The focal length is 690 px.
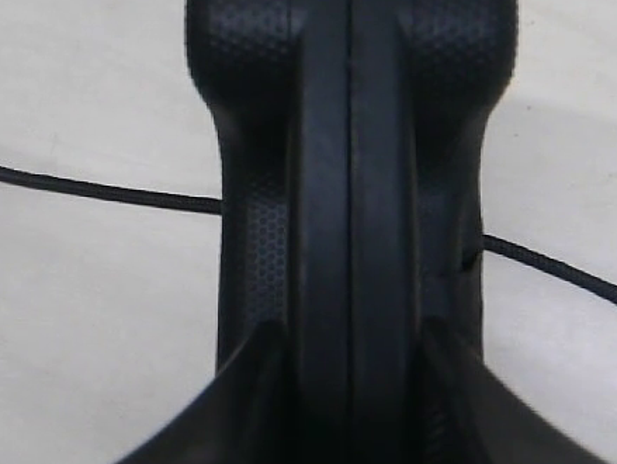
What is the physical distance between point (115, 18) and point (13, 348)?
0.576 feet

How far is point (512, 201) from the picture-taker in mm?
313

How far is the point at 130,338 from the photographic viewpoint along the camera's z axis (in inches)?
13.23

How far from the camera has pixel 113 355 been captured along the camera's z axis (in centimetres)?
33.6

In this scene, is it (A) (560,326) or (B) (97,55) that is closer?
(A) (560,326)

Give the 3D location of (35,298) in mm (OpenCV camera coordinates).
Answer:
(-134, 33, 348)

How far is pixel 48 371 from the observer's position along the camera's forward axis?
34.1 centimetres

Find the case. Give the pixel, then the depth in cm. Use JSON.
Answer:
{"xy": [349, 111], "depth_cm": 10.8}

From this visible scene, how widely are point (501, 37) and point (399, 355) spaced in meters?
0.054

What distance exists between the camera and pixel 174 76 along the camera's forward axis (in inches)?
14.02

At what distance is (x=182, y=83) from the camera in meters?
0.355

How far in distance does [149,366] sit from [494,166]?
18.6 cm

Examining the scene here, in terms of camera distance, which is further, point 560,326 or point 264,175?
point 560,326

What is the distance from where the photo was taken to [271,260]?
13.5cm

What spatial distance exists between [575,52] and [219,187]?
181 mm

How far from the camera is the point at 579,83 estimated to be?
317 mm

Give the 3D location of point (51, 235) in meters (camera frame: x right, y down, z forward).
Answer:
(-0.129, 0.002, 0.353)

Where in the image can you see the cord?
(48, 182)
